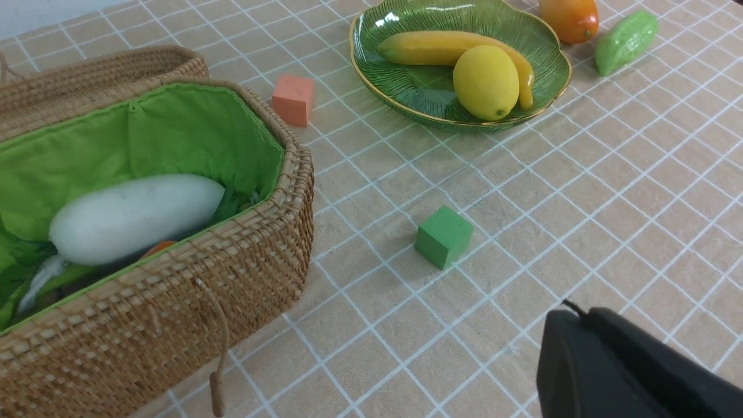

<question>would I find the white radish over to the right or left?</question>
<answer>Left.</answer>
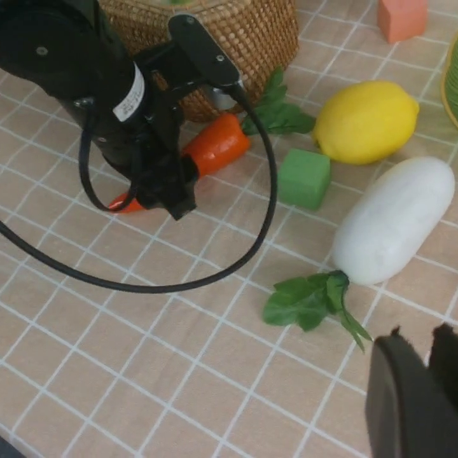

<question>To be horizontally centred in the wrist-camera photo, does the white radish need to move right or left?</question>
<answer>Left.</answer>
